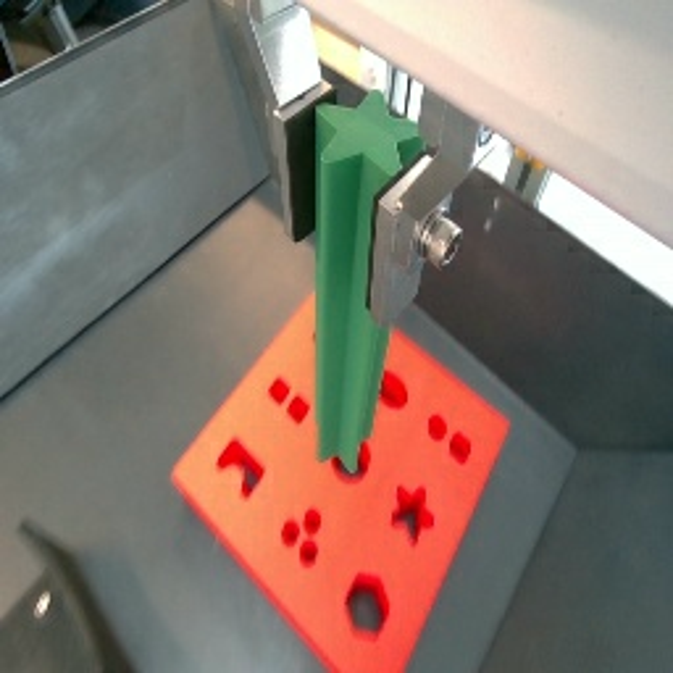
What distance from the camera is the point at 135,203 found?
1.695 ft

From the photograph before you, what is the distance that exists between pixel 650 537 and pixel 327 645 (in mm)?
273

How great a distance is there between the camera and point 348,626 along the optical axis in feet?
1.05

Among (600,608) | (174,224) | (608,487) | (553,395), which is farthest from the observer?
(174,224)

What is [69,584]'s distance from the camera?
1.087ft

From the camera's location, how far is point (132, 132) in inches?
20.25

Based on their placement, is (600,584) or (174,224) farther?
(174,224)

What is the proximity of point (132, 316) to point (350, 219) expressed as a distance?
0.45 m

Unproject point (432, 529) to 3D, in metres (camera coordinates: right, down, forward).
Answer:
(0.090, 0.126, 0.354)

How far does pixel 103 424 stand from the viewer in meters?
0.44

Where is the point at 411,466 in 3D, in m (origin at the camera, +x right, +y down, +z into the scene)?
(0.076, 0.090, 0.378)

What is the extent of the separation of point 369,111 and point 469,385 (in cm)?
38.2

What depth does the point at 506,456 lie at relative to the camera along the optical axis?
17.14 inches

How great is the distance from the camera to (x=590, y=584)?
33.9 cm

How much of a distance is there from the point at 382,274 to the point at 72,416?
17.71 inches

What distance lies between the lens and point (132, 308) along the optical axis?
50.8 cm

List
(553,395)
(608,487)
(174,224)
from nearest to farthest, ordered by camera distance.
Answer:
(608,487) → (553,395) → (174,224)

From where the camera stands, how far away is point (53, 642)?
35.0 cm

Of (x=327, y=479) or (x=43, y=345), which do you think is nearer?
(x=327, y=479)

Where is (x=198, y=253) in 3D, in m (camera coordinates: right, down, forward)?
(-0.175, -0.083, 0.549)

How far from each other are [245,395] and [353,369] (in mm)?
250

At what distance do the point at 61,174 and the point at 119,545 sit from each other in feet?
1.07

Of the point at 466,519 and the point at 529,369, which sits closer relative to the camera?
the point at 466,519
